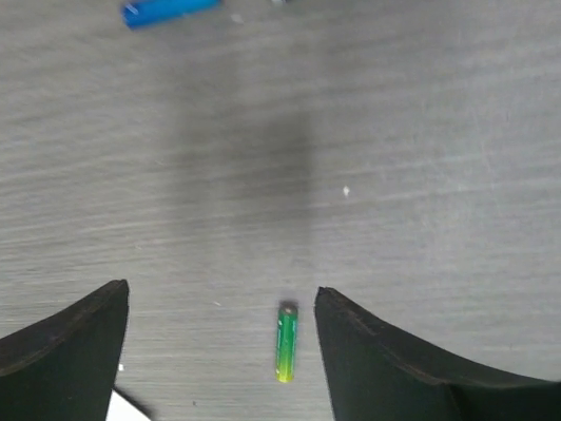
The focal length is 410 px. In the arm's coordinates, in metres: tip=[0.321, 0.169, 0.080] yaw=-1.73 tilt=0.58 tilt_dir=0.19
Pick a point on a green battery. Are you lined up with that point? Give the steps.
Green battery: at (288, 310)
Going straight down, the gripper lands at: (251, 237)
Gap right in the picture ≈ 0.021 m
Gap up in the picture ≈ -0.039 m
Picture right, in the arm's axes = (cos(yaw), sin(yaw)) = (cos(-1.73), sin(-1.73)) = (-0.159, -0.987)
Picture up, in the arm's axes = (-sin(yaw), cos(yaw)) = (0.987, -0.159)
Move = gap right × picture right + gap up × picture up = 0.021 × (-0.159, -0.987) + (-0.039) × (0.987, -0.159) = (-0.042, -0.015) m
Target = tip + move = (0.321, 0.169) + (-0.042, -0.015) = (0.279, 0.154) m
Distance to move = √((-0.042)² + (-0.015)²) = 0.045 m
Lined up (within 0.02 m)? 0.045 ≥ 0.02, so no
